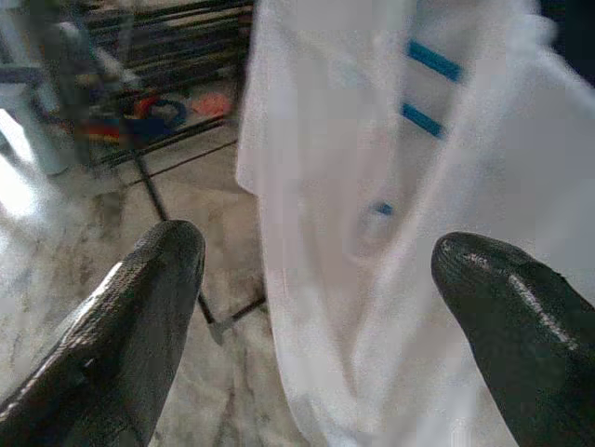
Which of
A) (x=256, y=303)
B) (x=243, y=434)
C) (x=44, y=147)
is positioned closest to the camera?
(x=243, y=434)

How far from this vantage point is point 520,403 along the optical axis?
0.071 meters

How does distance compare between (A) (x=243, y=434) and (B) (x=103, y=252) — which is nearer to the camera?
(A) (x=243, y=434)

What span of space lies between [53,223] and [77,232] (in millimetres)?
91

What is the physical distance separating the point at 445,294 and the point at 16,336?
1.037 metres

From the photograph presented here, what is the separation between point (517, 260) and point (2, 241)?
4.213 feet

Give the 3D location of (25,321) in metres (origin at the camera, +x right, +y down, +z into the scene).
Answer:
(-0.637, 0.228, 0.870)

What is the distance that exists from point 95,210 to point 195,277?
46.62 inches

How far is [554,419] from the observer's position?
63 mm

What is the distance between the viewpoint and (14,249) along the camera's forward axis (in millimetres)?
1013

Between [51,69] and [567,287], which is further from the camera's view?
[51,69]

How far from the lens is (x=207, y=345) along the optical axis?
33.38 inches

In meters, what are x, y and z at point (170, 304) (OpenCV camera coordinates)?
(-0.027, 0.017, 0.078)

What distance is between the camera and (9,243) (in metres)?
1.025

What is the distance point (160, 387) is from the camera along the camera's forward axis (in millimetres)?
76

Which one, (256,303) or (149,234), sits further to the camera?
(256,303)

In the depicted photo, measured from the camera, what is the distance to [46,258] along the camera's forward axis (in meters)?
0.994

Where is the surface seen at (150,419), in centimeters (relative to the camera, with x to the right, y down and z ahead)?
(-2.9, 3.8, 7.2)

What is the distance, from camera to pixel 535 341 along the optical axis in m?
0.064

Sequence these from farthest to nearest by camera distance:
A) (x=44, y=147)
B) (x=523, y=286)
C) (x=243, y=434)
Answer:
1. (x=44, y=147)
2. (x=243, y=434)
3. (x=523, y=286)

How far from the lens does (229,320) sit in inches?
34.63

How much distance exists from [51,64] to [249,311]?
2.398 ft

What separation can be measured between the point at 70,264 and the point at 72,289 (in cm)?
8.5
